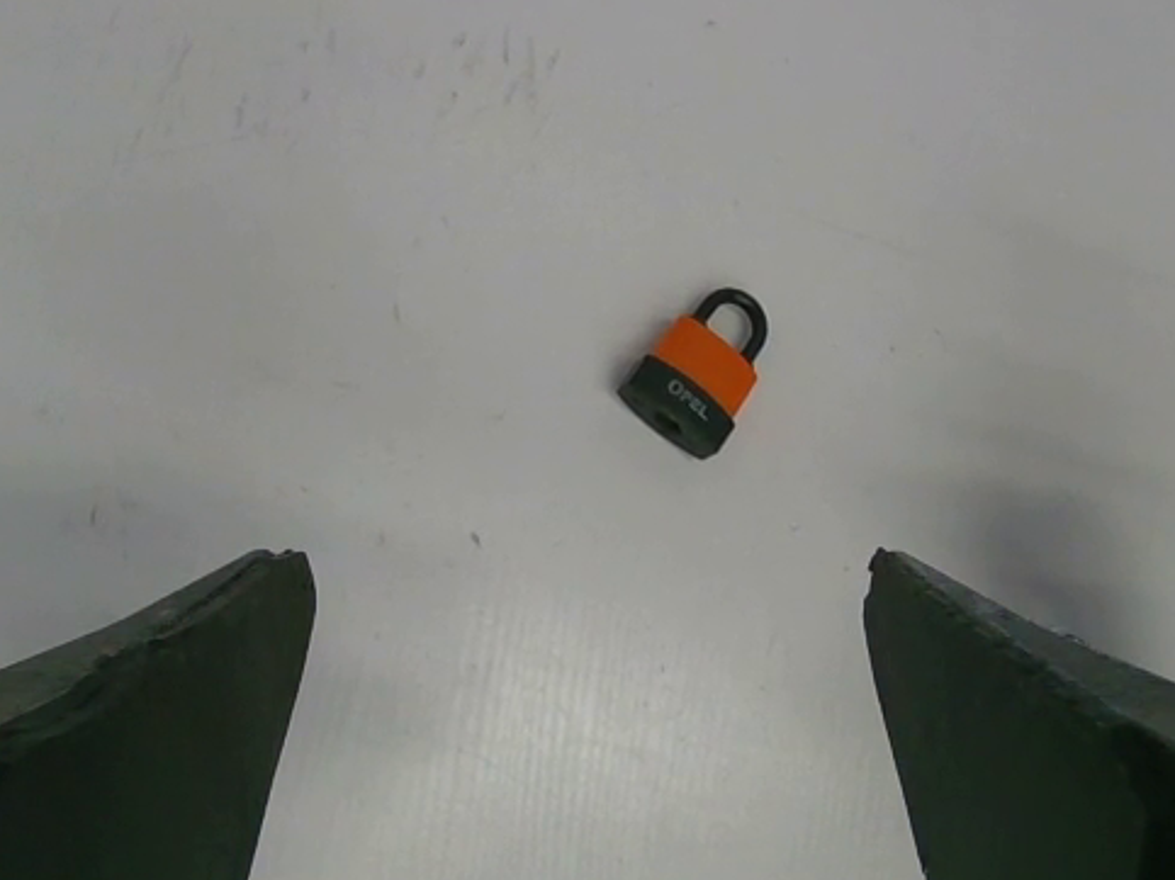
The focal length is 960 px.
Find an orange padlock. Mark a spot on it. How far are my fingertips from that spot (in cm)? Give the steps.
Where the fingertips would meet: at (583, 570), depth ≈ 14.9 cm
Orange padlock: at (692, 382), depth ≈ 37.2 cm
Ahead = object depth − fingertip depth = 37.2 − 14.9 = 22.3 cm
Right of the fingertips ≈ 4.2 cm
Down from the fingertips ≈ -4.6 cm
Straight-line distance = √(ahead² + right² + down²) = √(22.3² + 4.2² + (-4.6)²) = 23.2 cm
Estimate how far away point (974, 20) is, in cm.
47.6
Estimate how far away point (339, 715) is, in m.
0.337
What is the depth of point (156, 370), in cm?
33.7
